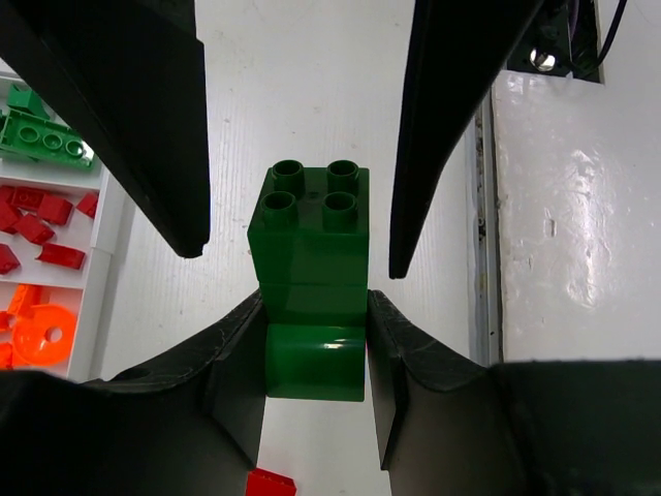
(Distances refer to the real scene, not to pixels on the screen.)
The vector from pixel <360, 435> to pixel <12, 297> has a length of 30 centimeters.
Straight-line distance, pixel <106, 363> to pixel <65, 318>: 5 centimeters.
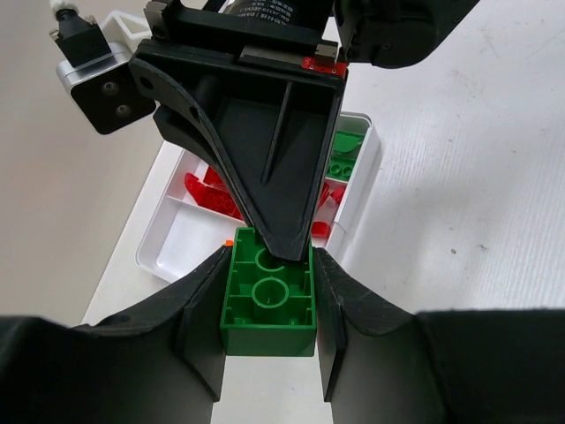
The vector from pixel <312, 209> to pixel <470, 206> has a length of 28 centimeters.
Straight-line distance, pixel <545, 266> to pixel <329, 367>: 33 centimeters.
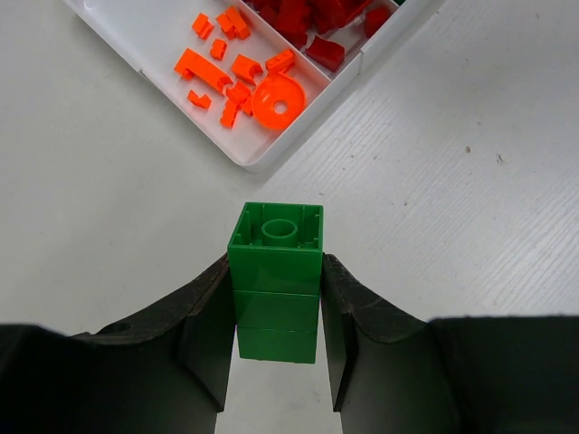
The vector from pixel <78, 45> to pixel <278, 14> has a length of 21 centimeters.
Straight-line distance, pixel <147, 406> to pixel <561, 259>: 34 centimeters.
